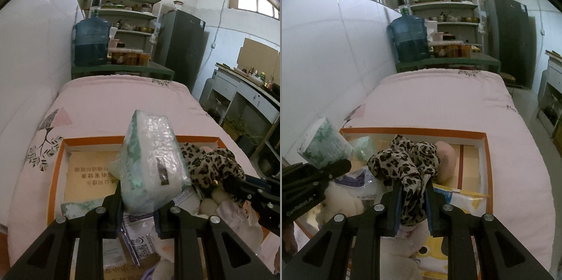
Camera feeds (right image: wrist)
Estimate the camera's range to the yellow-print cloth at column 434, row 254. Answer in metres. Roughly is fine.
Answer: I'd say 0.10 m.
How far does the yellow-print cloth at column 434, row 254 sit from the box at column 487, row 150? Answer in metres. Roughly is fine.
Answer: Just about 0.15 m.
Guess how far the box at column 487, row 150 is from the lens. Answer in metres. Roughly is fine.
Answer: Maybe 0.18 m.
distance from camera to the leopard-print cloth at column 406, row 163? Answer in metres. Roughly is fine.
Answer: It's 0.11 m away.
the pink plush at column 446, row 159 further from lens than the cream plush at column 341, row 200
Answer: Yep
